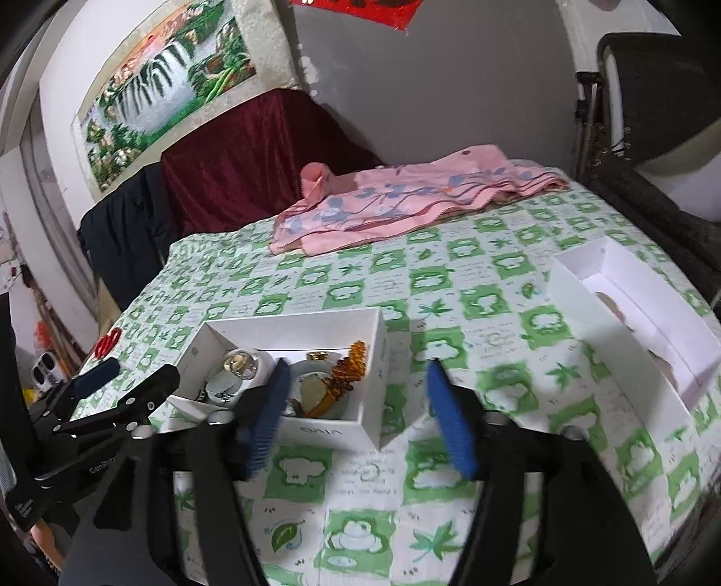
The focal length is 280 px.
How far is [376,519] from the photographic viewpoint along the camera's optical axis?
12.1 cm

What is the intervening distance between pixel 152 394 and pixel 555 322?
0.300 metres

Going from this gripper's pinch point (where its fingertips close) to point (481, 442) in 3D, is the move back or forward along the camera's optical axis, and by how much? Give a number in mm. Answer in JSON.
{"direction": "back", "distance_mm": 68}

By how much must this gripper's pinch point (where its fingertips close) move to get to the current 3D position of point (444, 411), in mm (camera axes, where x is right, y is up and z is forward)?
(28, -3, -45)

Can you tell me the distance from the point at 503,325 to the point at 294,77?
0.740 meters

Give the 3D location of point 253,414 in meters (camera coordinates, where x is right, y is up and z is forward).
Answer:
(-0.033, -0.037, 0.076)

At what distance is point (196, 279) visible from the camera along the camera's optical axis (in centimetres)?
46.4

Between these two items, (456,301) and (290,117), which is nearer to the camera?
(456,301)

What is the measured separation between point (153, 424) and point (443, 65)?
883 millimetres

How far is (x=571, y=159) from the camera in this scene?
0.549 m

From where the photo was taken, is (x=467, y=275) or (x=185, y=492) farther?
(x=467, y=275)

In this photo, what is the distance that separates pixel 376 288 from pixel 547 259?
19.6cm

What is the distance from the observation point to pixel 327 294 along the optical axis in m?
0.313

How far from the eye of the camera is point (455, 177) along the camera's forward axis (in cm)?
45.9

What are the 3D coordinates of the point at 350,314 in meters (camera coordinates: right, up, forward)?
(-0.006, -0.014, 0.210)

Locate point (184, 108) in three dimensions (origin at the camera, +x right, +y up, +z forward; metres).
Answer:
(-0.546, 0.588, 0.593)

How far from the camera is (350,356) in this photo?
199 mm

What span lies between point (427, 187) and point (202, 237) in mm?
549

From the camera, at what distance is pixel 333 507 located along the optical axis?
133 millimetres

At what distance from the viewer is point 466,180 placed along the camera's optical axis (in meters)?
0.424

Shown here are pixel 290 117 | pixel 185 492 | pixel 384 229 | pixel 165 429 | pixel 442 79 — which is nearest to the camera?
pixel 185 492

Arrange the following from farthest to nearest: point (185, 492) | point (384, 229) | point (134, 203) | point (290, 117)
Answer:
point (134, 203) → point (290, 117) → point (384, 229) → point (185, 492)

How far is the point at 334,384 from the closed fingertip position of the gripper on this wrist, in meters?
0.061

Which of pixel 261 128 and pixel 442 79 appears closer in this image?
pixel 261 128

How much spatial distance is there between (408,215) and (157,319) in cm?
45.2

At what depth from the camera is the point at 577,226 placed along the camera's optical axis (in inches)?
10.99

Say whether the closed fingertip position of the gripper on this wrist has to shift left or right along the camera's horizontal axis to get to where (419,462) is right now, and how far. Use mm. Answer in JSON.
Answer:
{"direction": "right", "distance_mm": 36}
